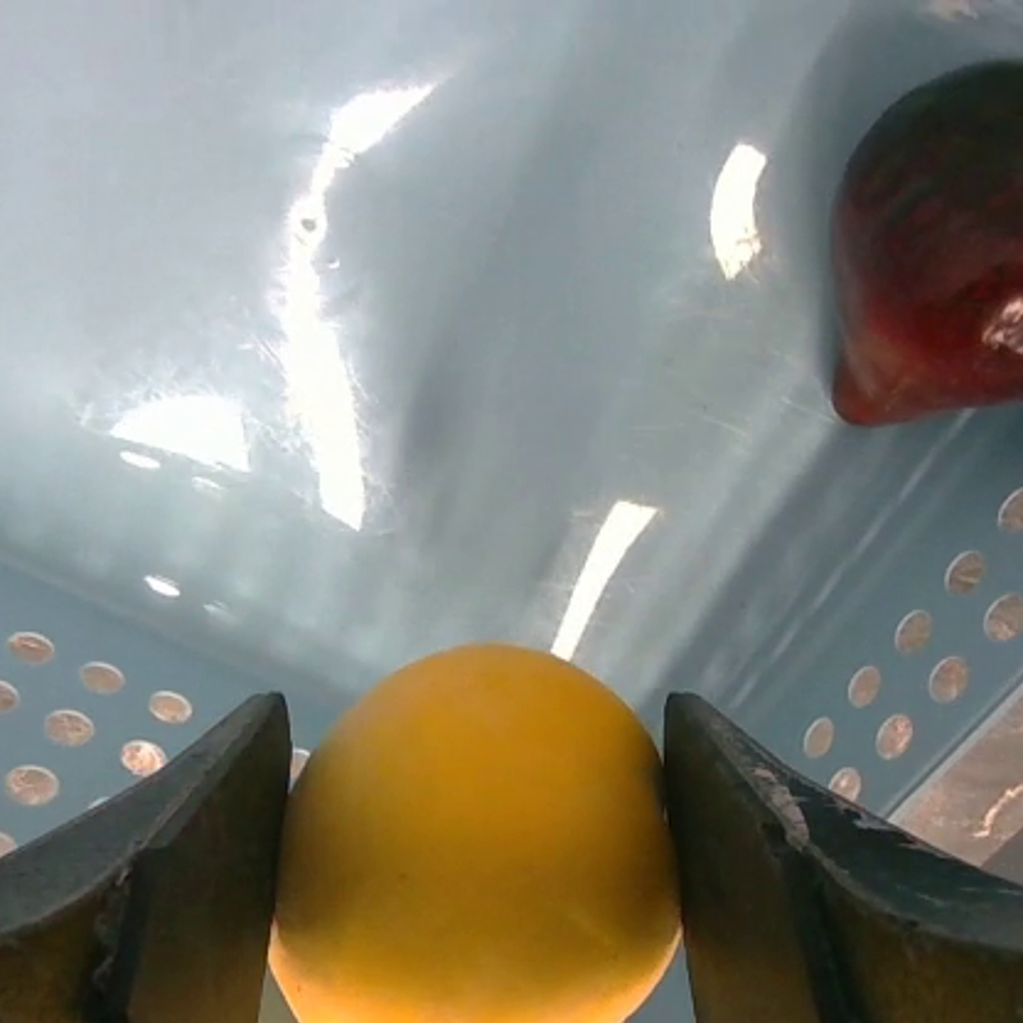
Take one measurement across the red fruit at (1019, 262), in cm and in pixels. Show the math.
Physical span ≈ 4.7 cm
Edge pixels: (1017, 64), (1021, 396)
Span in pixels = √((1021 − 1017)² + (396 − 64)²) = 332 px
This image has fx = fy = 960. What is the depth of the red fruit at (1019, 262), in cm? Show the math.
Depth = focal length × physical span / span in pixels = 960 × 4.7 / 332 = 13.6 cm
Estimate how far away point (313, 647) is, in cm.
21.5
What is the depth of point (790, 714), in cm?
20.5
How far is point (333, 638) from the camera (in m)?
0.21
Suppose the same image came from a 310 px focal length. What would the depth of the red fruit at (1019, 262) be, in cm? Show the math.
Depth = focal length × physical span / span in pixels = 310 × 4.7 / 332 = 4.4 cm
